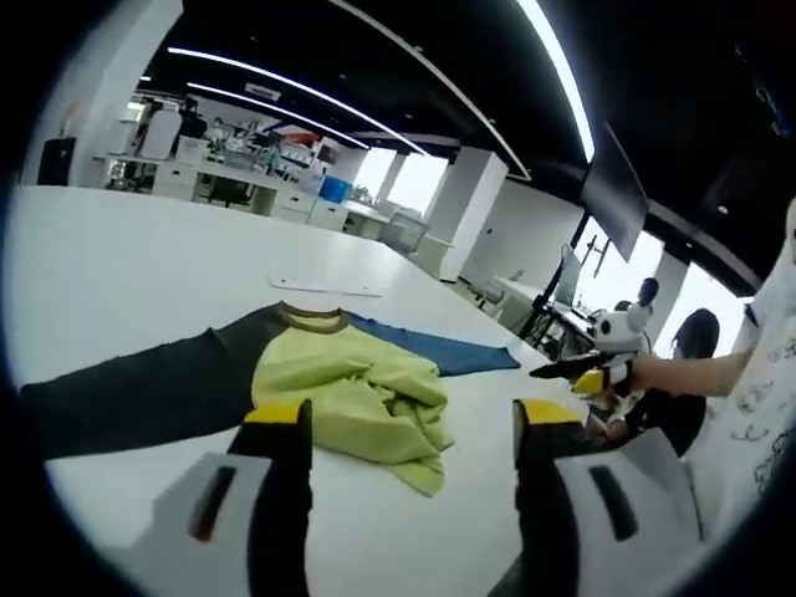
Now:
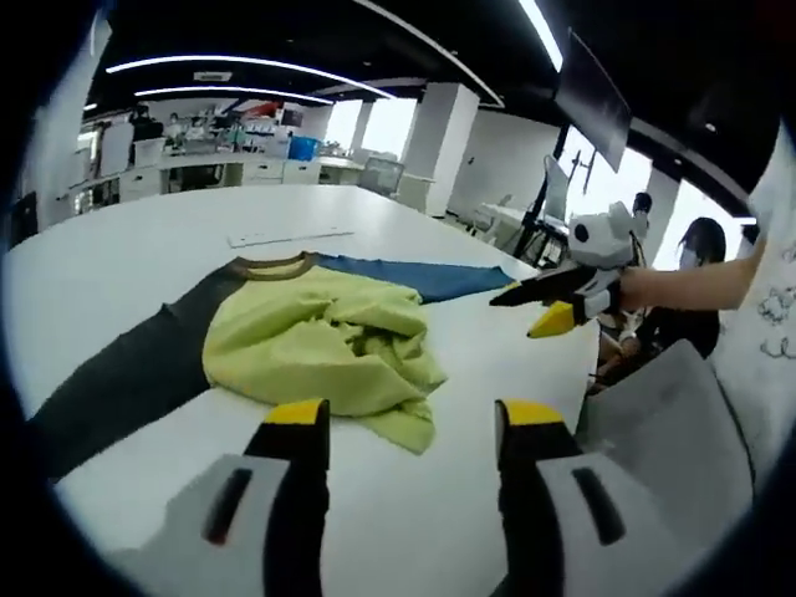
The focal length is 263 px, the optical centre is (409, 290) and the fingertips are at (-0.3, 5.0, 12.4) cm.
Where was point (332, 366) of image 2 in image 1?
[370, 421]
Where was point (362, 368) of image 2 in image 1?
[394, 427]
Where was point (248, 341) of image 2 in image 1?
[296, 386]
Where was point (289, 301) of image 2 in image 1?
[336, 359]
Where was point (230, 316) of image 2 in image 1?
[279, 359]
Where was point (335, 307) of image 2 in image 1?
[372, 371]
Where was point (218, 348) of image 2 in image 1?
[267, 386]
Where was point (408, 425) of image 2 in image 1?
[423, 474]
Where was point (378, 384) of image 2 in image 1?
[405, 441]
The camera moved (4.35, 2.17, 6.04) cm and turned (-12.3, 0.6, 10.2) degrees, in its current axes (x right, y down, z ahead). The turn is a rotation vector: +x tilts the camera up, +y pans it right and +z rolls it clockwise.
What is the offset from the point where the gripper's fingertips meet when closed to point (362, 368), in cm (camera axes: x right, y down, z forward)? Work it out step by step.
Match in image 1: (394, 427)
Lens distortion: too large to triangulate
Depth ≈ 20.4 cm
Right of the camera ≈ -3.8 cm
Down from the camera ≈ 6.3 cm
From the fingertips = (right, down, depth) - fingertips = (-3.8, 6.3, 20.4) - (-0.3, 5.0, 12.4) = (-3.5, 1.3, 8.0) cm
Between the fingers? no
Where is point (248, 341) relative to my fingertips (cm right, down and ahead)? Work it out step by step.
Match in image 1: (296, 386)
Lens distortion: too large to triangulate
Depth ≈ 21.8 cm
Right of the camera ≈ -15.8 cm
Down from the camera ≈ 5.0 cm
From the fingertips = (right, down, depth) - fingertips = (-15.8, 5.0, 21.8) - (-0.3, 5.0, 12.4) = (-15.5, 0.0, 9.4) cm
Between the fingers? no
